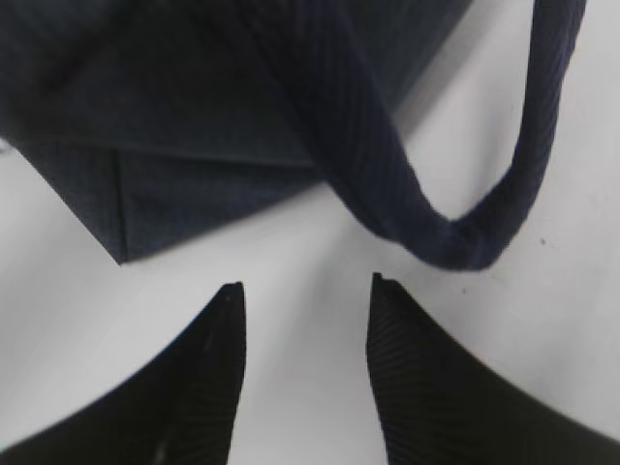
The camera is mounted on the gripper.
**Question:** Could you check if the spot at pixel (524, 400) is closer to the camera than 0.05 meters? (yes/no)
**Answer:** no

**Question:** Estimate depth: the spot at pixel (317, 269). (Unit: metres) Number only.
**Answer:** 0.217

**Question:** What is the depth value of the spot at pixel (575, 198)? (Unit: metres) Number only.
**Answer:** 0.235

